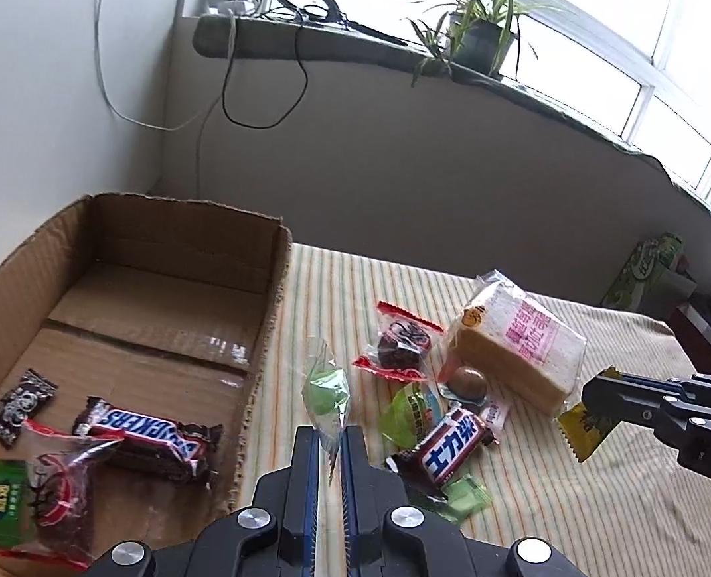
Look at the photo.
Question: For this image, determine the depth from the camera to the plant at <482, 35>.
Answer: About 607 millimetres

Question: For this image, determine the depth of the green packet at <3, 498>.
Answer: About 121 millimetres

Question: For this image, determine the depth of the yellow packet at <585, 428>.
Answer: About 178 millimetres

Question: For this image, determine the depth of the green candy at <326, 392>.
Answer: About 124 millimetres

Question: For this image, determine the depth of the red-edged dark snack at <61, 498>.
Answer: About 113 millimetres

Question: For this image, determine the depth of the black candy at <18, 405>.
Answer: About 161 millimetres

